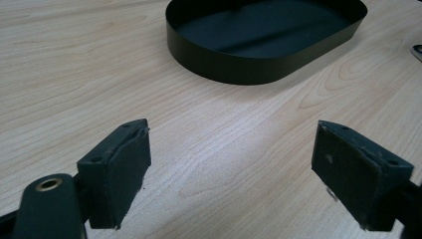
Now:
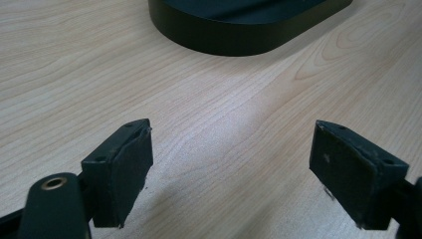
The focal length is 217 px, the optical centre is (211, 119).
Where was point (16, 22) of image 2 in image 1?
[51, 50]
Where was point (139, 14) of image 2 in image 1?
[158, 44]
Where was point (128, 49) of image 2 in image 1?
[148, 76]
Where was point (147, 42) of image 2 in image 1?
[165, 70]
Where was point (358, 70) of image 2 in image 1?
[359, 100]
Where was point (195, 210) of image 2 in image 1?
[207, 228]
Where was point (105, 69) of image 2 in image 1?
[127, 93]
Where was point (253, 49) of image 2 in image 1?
[261, 79]
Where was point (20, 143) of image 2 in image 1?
[52, 159]
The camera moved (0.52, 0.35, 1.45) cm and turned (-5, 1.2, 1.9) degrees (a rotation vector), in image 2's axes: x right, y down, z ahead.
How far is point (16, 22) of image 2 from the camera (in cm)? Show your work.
In image 1: (51, 50)
Lens distortion: small
With the camera's turn undone = (51, 50) rotated by (5, -1.2, -1.9) degrees = (36, 33)
Shift in x = 36 - 16 = 20 px
Pixels from centre = 36 - 211 = -175 px
Depth = (focal length * move right - pixels from centre * move ahead) / shift = (217 * 0.52 - (-175) * 1.45) / 20 = (112.84 - (-253.75)) / 20 = 366.59 / 20 = 18.3 cm
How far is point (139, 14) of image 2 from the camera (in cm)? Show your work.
In image 1: (158, 44)
Lens distortion: small
With the camera's turn undone = (158, 44) rotated by (5, -1.2, -1.9) degrees = (148, 24)
Shift in y = 24 - 14 = 10 px
Pixels from centre = 24 - 119 = -95 px
Depth = (focal length * move down - pixels from centre * move ahead) / shift = (217 * 0.35 - (-95) * 1.45) / 10 = (75.95 - (-137.75)) / 10 = 213.7 / 10 = 21.4 cm
